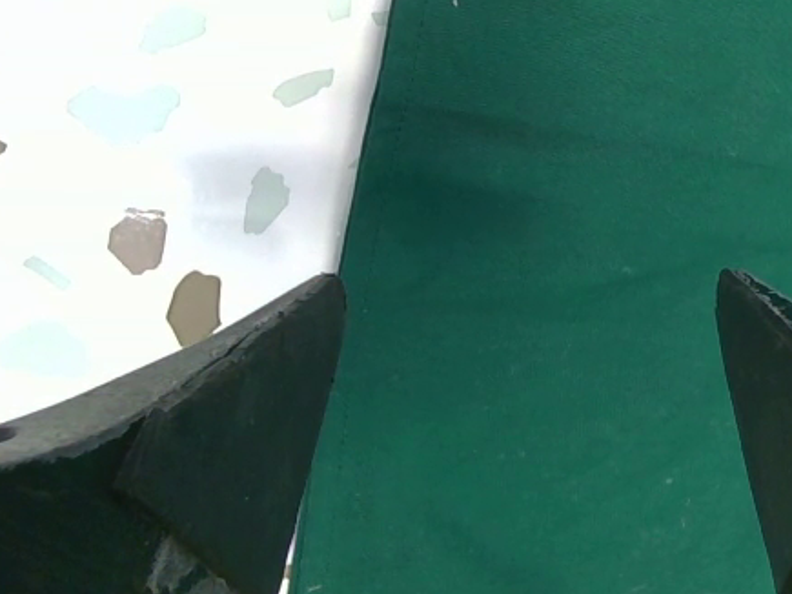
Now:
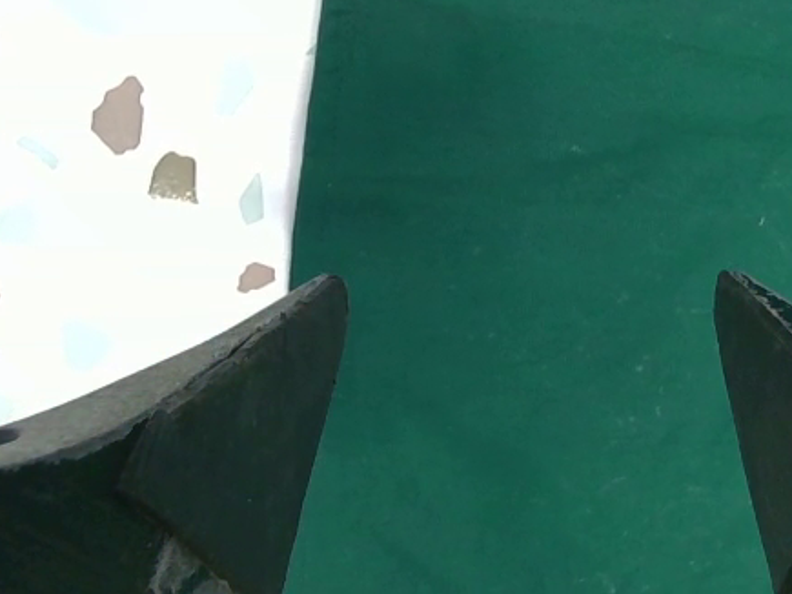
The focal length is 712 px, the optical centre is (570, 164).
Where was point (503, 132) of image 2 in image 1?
[552, 251]
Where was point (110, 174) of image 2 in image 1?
[125, 295]
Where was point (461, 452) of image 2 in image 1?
[481, 571]
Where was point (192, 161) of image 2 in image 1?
[217, 280]
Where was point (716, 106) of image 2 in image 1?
[773, 222]
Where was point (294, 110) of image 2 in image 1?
[331, 228]
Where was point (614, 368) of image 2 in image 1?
[643, 483]
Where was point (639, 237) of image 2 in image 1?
[682, 354]
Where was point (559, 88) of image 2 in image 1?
[615, 205]
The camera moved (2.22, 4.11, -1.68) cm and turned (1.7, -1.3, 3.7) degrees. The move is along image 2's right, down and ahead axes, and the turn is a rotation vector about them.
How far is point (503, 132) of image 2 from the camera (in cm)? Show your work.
In image 1: (552, 251)
Lens distortion: small
Without the rotation = (552, 251) rotated by (-1.7, 1.3, -3.7) degrees = (574, 273)
Disparity in y = 273 - 132 = 141 px
Pixels from centre = 273 - 164 = 109 px
Depth = (focal length * move down - pixels from centre * move ahead) / disparity = (712 * 4.11 - 109 * (-1.68)) / 141 = (2926.32 - (-183.12)) / 141 = 3109.44 / 141 = 22.1 cm
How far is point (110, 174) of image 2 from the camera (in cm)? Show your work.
In image 1: (125, 295)
Lens distortion: small
Without the rotation = (125, 295) rotated by (-1.7, 1.3, -3.7) degrees = (154, 343)
Disparity in y = 343 - 174 = 169 px
Pixels from centre = 343 - 164 = 179 px
Depth = (focal length * move down - pixels from centre * move ahead) / disparity = (712 * 4.11 - 179 * (-1.68)) / 169 = (2926.32 - (-300.72)) / 169 = 3227.04 / 169 = 19.1 cm
